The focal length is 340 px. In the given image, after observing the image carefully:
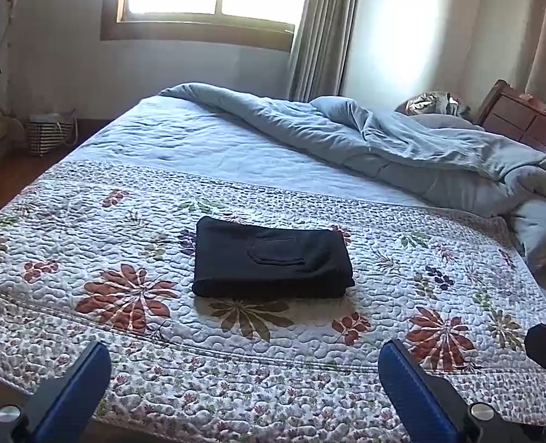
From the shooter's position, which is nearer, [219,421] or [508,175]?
[219,421]

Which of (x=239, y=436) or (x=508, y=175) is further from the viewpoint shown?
(x=508, y=175)

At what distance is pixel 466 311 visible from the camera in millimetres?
661

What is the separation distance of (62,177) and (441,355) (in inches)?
42.35

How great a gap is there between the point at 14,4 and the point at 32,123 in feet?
3.618

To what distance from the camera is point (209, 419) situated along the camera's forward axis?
385mm

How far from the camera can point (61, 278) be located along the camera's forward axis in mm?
520

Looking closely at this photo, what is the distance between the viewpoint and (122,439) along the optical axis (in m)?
0.340

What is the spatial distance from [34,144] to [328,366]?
2.477 metres

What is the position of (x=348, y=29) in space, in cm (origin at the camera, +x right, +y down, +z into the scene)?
(50.2, -123.7, 185.4)

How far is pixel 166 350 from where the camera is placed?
0.469 m

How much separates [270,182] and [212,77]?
1.428 metres

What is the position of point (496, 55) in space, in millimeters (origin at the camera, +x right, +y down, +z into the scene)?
(1550, -1168, 1702)

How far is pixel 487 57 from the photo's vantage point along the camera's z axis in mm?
1807

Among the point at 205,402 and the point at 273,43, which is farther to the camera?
the point at 273,43

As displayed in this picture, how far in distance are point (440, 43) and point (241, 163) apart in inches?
77.26

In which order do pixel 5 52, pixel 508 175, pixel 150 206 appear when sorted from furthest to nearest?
pixel 5 52 → pixel 508 175 → pixel 150 206

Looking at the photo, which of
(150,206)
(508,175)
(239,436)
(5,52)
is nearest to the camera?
(239,436)

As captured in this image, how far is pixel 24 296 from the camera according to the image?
0.463 meters

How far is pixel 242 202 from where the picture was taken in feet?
3.003

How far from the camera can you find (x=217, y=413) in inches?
15.59

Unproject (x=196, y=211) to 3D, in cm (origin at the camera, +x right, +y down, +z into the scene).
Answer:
(-19.2, -2.6, 82.1)

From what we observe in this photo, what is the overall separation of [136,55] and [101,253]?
1.999 meters
